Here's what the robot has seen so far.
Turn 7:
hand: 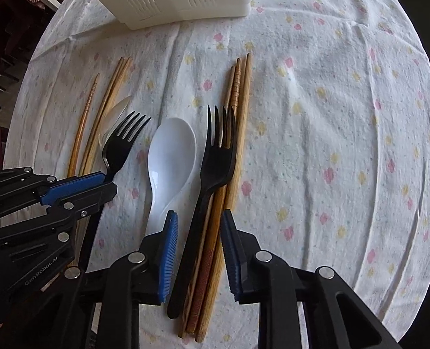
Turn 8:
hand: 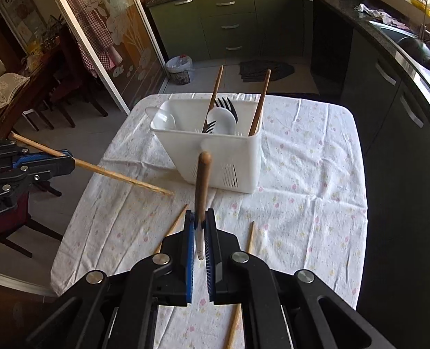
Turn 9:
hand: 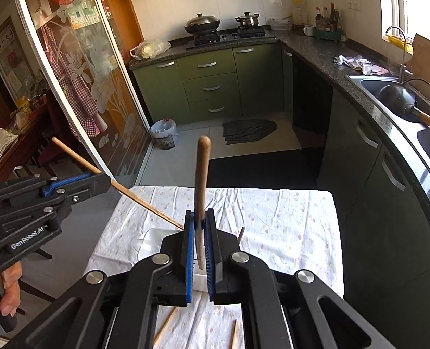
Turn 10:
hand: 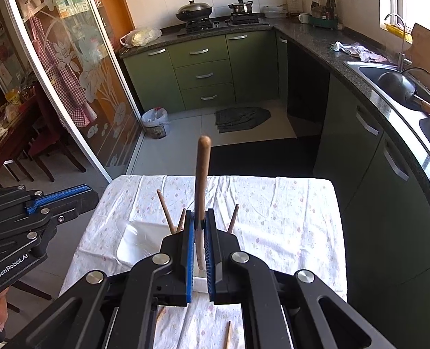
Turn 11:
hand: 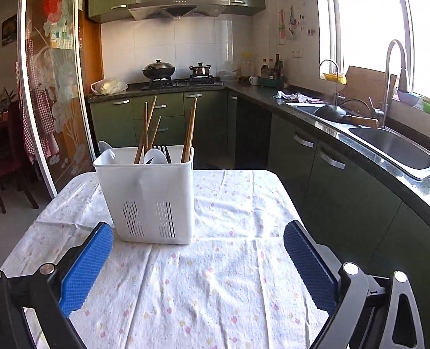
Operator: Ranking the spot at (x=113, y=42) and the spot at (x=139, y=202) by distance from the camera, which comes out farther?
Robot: The spot at (x=113, y=42).
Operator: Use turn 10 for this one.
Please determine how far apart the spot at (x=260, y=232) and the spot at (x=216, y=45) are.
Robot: About 151.3 cm.
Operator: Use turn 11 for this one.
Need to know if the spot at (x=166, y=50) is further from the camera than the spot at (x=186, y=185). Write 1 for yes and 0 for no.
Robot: 1
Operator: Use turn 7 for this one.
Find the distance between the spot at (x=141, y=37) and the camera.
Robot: About 17.2 cm.
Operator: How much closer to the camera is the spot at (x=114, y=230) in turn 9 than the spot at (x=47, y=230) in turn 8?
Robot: 52.8 cm.
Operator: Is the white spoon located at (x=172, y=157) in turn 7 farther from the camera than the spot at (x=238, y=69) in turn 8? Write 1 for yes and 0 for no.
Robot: 0
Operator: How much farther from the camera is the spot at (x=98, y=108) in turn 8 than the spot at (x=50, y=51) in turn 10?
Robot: 99.1 cm.
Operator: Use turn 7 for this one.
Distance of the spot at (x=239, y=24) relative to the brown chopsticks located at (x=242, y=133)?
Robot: About 10.5 cm.
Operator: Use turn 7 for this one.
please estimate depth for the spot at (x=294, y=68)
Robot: About 14.2 cm.
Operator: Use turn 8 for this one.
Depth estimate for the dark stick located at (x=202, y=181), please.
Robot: About 9.7 cm.
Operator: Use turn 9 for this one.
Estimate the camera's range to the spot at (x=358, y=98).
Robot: About 60.4 cm.
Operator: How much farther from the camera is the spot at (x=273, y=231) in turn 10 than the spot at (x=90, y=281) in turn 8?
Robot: 33.4 cm.
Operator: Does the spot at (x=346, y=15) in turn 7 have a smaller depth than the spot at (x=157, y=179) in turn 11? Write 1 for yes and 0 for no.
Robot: 1
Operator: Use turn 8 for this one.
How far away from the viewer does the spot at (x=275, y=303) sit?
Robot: About 5.7 cm.
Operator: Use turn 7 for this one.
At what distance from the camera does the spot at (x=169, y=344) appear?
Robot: About 14.3 cm.
